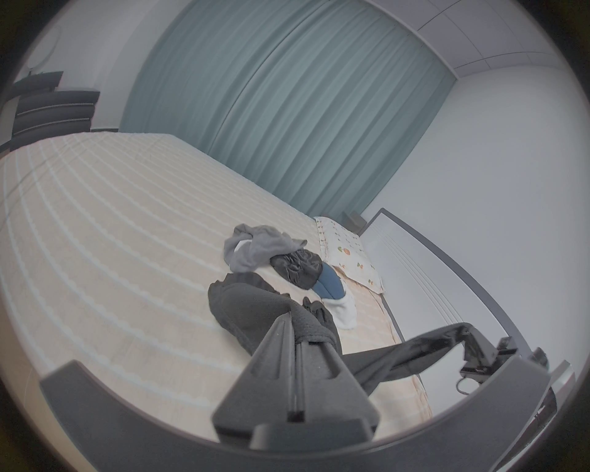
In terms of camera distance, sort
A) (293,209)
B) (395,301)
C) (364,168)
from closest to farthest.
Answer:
(395,301) < (293,209) < (364,168)

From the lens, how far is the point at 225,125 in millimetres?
1270

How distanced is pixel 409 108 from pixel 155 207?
2150 mm

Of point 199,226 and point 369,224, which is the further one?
point 369,224

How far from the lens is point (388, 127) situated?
1.245 m

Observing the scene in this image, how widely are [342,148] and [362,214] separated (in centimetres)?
71.6

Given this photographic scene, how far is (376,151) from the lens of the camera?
4.503 feet

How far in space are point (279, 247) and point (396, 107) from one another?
180.5 cm

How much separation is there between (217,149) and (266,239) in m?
1.419

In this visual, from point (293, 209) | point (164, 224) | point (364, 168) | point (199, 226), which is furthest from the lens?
point (364, 168)

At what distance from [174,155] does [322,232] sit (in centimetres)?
111.2

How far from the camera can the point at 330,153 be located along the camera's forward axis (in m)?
1.385

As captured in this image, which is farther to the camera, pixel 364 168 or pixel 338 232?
pixel 364 168

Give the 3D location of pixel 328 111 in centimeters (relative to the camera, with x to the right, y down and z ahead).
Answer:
(31.7, -114.3, 120.8)

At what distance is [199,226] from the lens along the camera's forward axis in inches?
19.18

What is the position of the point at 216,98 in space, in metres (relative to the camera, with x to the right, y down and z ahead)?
(-0.750, -1.326, 1.139)

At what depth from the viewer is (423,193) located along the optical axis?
972 mm

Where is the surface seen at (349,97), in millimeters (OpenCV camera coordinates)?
(514, -1283, 1136)

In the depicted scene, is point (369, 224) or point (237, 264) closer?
point (237, 264)

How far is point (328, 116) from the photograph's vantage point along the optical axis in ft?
4.034

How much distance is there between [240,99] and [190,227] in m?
1.445

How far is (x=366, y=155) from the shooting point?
4.606 ft

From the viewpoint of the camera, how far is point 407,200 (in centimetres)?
110.4
